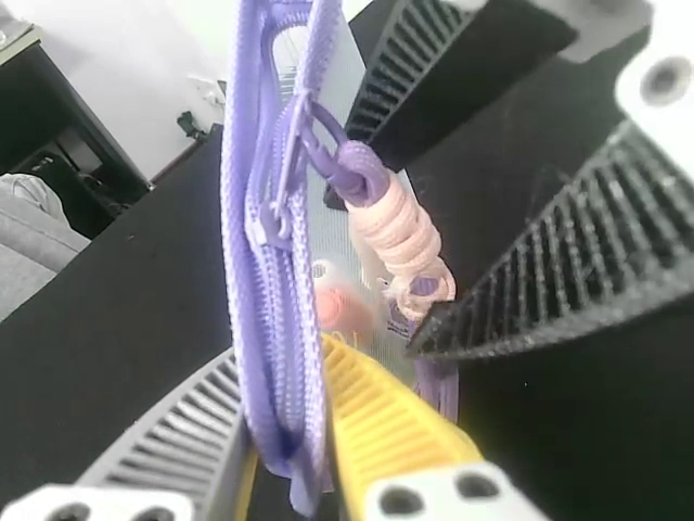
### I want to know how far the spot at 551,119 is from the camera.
about 36.8cm

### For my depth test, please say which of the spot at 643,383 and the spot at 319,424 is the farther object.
the spot at 643,383

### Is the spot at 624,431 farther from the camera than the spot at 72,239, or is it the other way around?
the spot at 72,239

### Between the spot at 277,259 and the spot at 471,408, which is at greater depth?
the spot at 471,408

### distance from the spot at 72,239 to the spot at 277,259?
about 56.8cm

